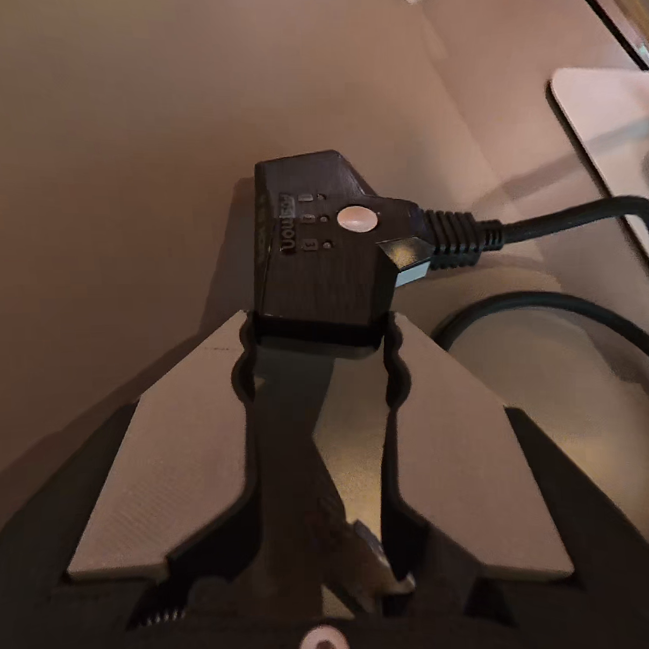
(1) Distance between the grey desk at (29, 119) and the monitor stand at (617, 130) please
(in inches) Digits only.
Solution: 13.8
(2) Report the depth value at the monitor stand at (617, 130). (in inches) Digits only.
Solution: 12.4
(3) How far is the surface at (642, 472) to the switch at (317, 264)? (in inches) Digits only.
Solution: 7.5
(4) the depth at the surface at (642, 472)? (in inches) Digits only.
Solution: 8.0
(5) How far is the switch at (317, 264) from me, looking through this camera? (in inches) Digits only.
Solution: 5.6
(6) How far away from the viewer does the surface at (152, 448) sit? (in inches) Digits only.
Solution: 3.1
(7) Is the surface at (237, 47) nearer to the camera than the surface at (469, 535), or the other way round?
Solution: surface at (469, 535)
